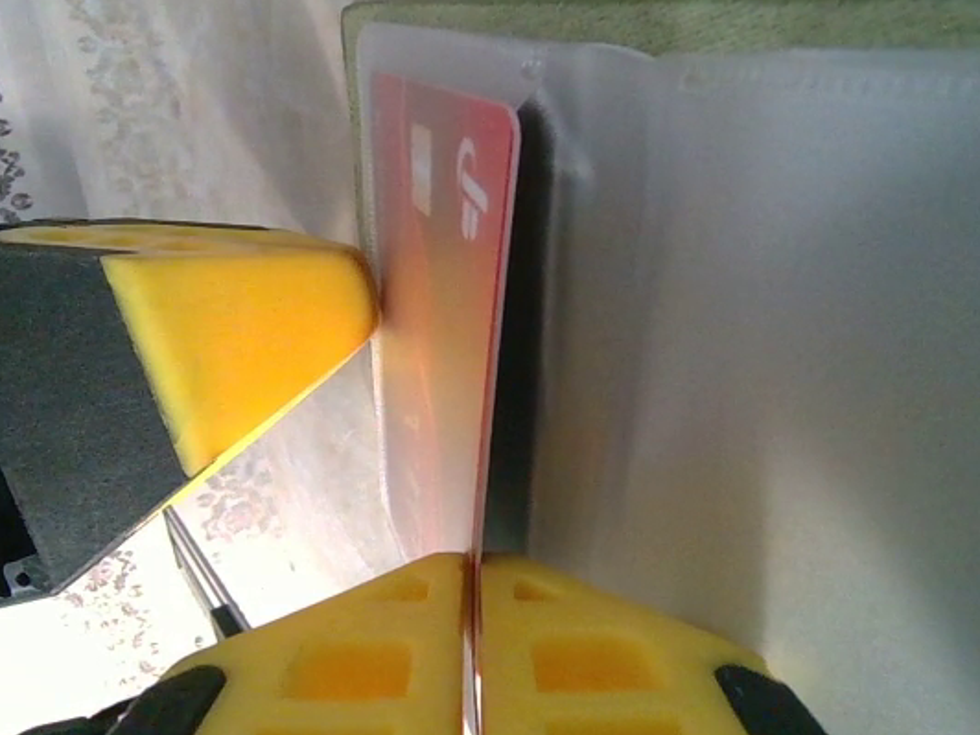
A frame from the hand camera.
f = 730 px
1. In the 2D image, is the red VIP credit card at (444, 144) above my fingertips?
Yes.
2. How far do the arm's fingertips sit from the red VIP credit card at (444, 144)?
57mm.
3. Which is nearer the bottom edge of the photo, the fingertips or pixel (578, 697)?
Pixel (578, 697).
